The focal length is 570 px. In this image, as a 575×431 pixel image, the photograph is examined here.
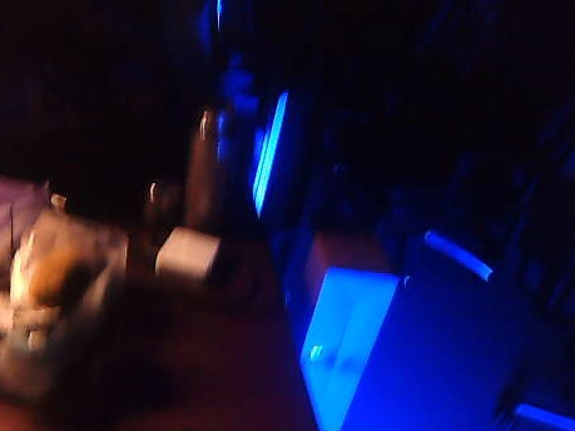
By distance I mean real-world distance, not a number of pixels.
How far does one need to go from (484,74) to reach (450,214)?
0.511 metres

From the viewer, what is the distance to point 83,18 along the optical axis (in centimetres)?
119.2

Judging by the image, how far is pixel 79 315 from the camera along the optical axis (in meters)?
0.629

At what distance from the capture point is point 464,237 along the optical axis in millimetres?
2344

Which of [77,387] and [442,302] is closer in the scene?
[77,387]

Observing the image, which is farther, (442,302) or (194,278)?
(442,302)

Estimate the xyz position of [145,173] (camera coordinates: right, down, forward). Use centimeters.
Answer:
(-26.2, -7.8, 103.8)

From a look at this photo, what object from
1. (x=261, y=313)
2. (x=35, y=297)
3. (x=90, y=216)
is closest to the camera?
(x=35, y=297)

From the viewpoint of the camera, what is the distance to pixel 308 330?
0.911m

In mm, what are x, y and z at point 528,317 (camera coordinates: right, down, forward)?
(860, 367, 2107)

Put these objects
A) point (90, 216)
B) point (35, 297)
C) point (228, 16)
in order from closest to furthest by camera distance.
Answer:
point (35, 297)
point (90, 216)
point (228, 16)

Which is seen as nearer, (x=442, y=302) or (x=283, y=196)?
(x=283, y=196)

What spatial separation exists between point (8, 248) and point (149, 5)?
2.512ft

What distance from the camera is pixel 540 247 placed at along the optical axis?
2.180 m

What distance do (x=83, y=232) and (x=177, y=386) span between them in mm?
216

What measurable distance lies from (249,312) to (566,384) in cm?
147.4

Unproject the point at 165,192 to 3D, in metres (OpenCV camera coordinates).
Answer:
(-0.193, -0.037, 0.893)

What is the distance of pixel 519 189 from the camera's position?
85.37 inches

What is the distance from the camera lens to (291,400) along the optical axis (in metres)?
0.672

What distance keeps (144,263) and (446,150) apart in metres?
1.477

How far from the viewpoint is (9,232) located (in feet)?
2.337

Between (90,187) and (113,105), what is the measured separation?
271 mm

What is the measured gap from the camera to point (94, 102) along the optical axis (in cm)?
114.6
